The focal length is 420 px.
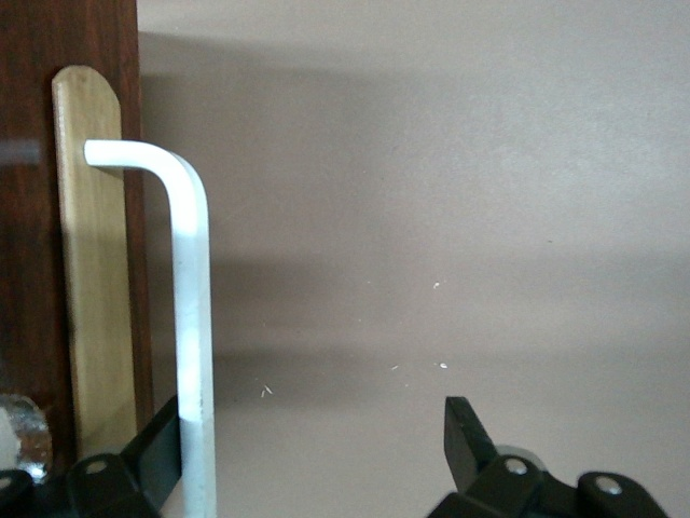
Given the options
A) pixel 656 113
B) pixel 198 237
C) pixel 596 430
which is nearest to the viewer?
pixel 198 237

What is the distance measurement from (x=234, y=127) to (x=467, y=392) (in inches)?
9.07

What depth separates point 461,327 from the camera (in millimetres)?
274

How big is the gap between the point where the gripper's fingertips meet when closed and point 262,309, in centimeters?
12.8

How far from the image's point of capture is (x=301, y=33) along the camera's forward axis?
0.256 m

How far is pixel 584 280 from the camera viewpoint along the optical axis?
267mm

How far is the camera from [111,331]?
0.143 meters

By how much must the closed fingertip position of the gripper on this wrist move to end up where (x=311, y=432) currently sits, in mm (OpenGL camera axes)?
(-15, -54, -124)

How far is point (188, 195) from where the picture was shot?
0.124m

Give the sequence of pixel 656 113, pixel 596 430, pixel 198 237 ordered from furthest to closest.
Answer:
pixel 596 430 → pixel 656 113 → pixel 198 237

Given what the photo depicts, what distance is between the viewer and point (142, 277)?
0.165 meters

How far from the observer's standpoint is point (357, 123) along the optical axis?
261mm

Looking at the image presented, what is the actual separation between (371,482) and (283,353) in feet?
0.364

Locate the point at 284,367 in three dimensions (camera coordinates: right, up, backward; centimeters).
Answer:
(-4.4, -7.0, -28.3)

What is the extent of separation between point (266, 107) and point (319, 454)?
0.771ft

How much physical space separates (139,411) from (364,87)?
0.213m

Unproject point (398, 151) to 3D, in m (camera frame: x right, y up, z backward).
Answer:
(0.031, 0.070, -0.262)

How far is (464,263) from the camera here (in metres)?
0.269

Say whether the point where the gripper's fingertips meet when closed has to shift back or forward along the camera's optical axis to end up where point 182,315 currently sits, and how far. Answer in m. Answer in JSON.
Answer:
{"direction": "back", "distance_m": 0.038}

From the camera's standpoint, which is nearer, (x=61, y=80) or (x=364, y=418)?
(x=61, y=80)

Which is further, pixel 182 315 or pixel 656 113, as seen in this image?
pixel 656 113

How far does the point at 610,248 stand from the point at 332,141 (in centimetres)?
18.9

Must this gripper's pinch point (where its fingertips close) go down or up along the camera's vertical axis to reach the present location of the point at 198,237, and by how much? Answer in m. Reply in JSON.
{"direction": "up", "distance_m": 0.070}

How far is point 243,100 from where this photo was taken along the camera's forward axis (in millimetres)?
263

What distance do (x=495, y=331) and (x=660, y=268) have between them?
0.111 meters

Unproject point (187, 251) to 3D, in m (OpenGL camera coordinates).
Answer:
(-0.048, 0.003, -0.124)

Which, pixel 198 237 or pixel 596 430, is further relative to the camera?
pixel 596 430
